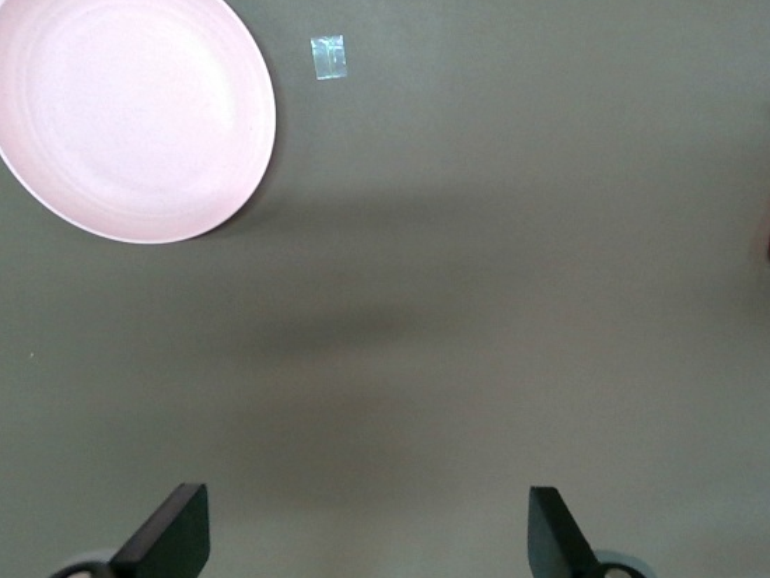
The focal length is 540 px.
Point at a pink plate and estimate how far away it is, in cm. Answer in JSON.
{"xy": [129, 91], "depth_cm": 39.9}
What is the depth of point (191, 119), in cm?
41.1
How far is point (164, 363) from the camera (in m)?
0.474
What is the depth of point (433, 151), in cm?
44.9
